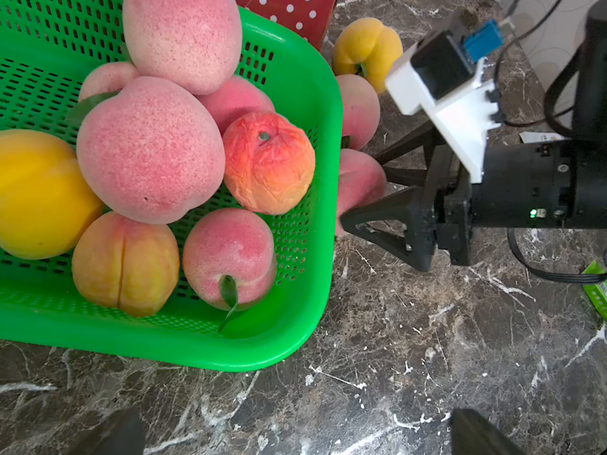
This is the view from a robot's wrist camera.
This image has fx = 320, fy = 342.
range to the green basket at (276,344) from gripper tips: 11 cm.
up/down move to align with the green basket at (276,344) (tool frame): 6 cm down.
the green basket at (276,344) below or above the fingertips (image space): Above.
